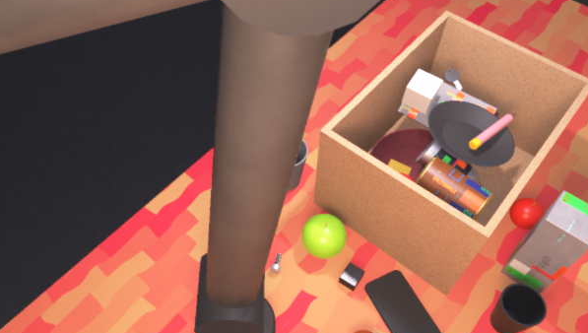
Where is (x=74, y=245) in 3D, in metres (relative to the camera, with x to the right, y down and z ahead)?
(-0.752, 0.272, 1.720)

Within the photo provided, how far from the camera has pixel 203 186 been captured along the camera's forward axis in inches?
39.92

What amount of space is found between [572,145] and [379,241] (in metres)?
0.508

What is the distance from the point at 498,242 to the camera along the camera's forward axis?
37.50 inches

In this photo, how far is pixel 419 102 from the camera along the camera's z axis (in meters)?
0.955

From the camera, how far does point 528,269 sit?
86.1cm

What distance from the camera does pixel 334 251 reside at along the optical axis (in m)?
0.884

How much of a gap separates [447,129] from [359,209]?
218mm

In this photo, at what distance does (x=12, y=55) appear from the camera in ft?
7.416

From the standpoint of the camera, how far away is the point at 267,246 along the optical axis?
0.546 metres

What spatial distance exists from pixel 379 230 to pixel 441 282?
137mm

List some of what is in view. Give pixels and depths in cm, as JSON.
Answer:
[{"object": "block", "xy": [422, 91], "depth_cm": 93.5}, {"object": "can", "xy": [454, 188], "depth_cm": 79.5}]

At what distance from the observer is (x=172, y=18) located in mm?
2429

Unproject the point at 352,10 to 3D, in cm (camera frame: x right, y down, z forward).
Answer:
(3.0, -8.1, 26.6)

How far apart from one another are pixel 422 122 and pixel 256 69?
73.2 centimetres
